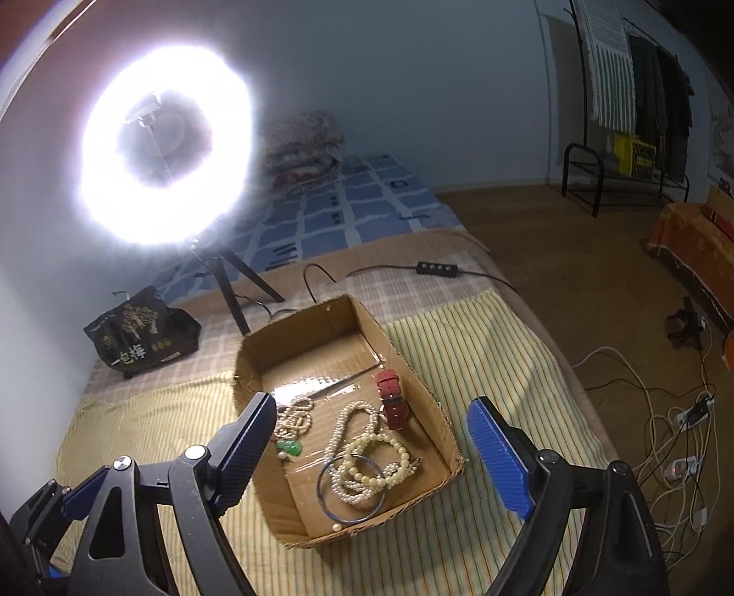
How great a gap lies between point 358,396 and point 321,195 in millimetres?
867

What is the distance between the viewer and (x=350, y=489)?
24.0cm

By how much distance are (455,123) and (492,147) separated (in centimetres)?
29.9

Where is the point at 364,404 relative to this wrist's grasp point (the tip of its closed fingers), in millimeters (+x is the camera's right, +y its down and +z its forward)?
(-7, 60, 179)

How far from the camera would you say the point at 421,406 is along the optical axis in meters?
0.268

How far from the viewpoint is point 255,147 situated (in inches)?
34.18

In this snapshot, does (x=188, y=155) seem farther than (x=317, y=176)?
No

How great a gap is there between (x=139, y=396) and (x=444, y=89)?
1.860 m

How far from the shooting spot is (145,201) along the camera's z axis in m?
0.284

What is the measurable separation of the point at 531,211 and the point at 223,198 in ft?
5.044

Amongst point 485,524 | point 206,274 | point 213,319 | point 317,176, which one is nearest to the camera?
point 485,524

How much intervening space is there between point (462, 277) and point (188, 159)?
1.485 feet

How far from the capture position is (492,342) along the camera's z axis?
33.7 centimetres

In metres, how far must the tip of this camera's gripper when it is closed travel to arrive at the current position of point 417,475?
0.168

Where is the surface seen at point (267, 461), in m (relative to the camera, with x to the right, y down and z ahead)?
(-0.104, 0.147, 0.250)

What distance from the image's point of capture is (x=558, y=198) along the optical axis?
1.389 meters

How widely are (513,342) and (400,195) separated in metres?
0.657

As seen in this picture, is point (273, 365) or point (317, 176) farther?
point (317, 176)

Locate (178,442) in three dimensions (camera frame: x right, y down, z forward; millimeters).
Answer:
(-277, 180, 312)

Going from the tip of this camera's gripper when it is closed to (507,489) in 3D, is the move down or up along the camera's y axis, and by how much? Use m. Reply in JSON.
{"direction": "down", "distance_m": 0.017}

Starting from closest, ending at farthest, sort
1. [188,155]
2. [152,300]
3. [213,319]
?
1. [188,155]
2. [152,300]
3. [213,319]

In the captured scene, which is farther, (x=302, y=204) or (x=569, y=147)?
(x=569, y=147)

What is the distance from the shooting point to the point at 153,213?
0.979 feet

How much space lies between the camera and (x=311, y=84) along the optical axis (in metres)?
1.087

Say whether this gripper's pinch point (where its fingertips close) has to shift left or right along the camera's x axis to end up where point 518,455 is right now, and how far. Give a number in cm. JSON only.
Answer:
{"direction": "right", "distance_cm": 4.5}

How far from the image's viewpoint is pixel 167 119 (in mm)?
218

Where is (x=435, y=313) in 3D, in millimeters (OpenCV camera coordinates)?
(93, -7, 395)
